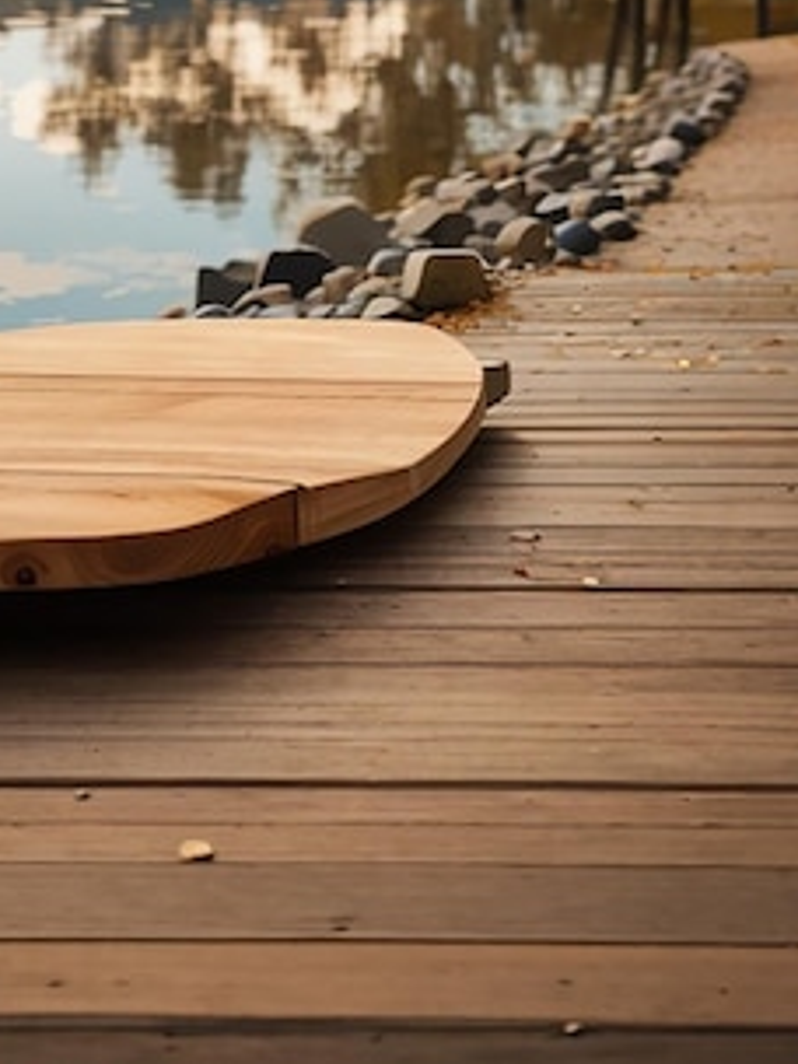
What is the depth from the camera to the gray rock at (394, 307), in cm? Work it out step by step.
Opposite edges: (356, 313), (424, 314)
True span parallel to the image plane ≈ 21.3 cm
Span in the image = √((424 - 356)² + (314 - 313)²) = 68 px
Focal length ≈ 2190 px
Distance = focal length × true span / span in the image = 2190 × 21.3 / 68 = 686.0 cm
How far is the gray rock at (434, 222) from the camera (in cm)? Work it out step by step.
Opposite edges: (395, 221), (474, 225)
True span parallel to the image plane ≈ 33.9 cm
Span in the image = √((474 - 395)² + (225 - 221)²) = 79 px
Distance = focal length × true span / span in the image = 2190 × 33.9 / 79 = 939.8 cm
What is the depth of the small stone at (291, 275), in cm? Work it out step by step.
Opposite edges: (259, 268), (334, 268)
True span parallel to the image plane ≈ 31.0 cm
Span in the image = 334 - 259 = 75 px
Distance = focal length × true span / span in the image = 2190 × 31.0 / 75 = 905.2 cm
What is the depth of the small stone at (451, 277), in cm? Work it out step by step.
Opposite edges: (400, 284), (491, 285)
True span parallel to the image plane ≈ 29.4 cm
Span in the image = √((491 - 400)² + (285 - 284)²) = 91 px
Distance = focal length × true span / span in the image = 2190 × 29.4 / 91 = 707.5 cm
